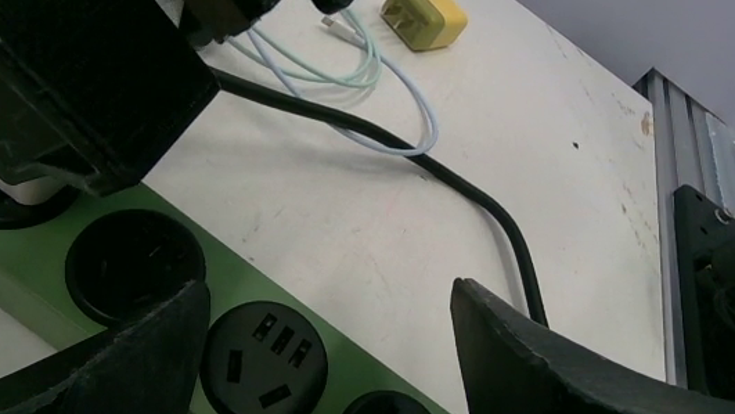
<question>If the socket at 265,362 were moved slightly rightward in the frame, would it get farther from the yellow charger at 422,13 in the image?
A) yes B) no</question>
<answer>B) no</answer>
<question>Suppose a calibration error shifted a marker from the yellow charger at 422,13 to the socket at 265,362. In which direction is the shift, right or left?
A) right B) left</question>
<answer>B) left</answer>
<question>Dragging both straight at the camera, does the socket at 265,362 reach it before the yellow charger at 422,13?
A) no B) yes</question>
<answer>B) yes</answer>
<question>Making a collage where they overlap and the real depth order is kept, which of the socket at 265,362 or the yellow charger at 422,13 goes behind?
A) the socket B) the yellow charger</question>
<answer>B) the yellow charger</answer>
